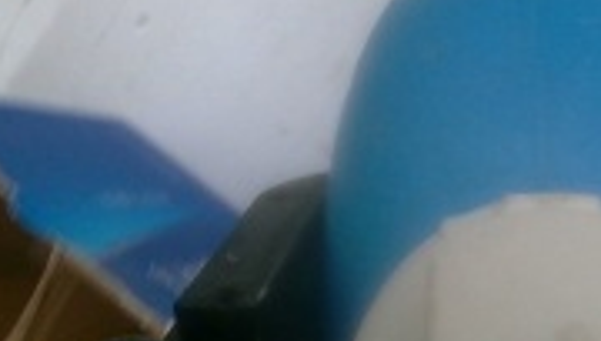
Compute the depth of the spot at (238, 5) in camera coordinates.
Roughly 420 millimeters
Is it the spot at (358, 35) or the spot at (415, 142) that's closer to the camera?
The spot at (415, 142)
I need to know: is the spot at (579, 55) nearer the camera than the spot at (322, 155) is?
Yes
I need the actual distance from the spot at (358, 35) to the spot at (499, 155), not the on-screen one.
Roughly 337 millimeters
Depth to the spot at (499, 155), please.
Roughly 70 millimeters
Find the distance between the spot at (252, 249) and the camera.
Roughly 84 millimeters
